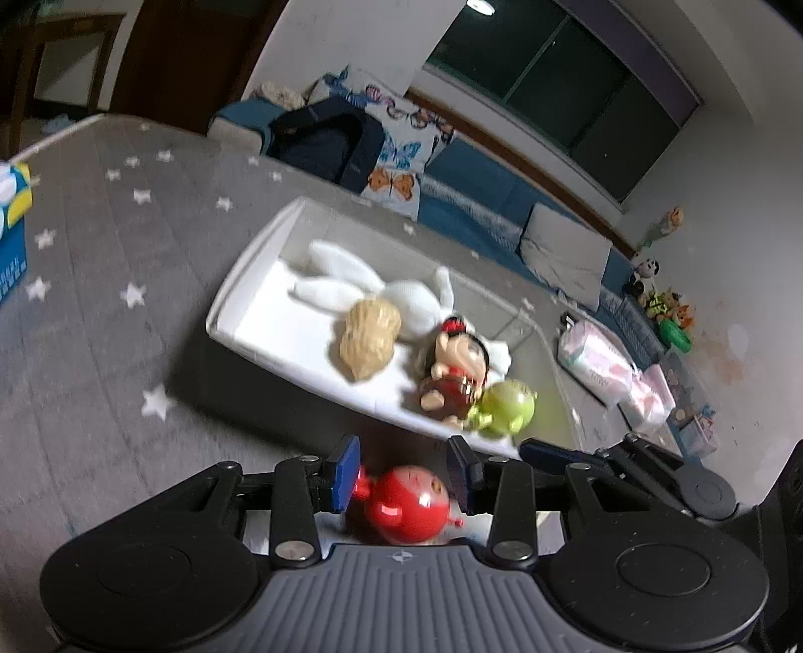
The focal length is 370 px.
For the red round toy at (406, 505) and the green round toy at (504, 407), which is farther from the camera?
the green round toy
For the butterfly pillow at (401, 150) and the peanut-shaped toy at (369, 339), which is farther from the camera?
the butterfly pillow
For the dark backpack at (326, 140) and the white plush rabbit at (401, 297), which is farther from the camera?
the dark backpack
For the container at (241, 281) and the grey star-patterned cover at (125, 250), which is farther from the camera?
the grey star-patterned cover
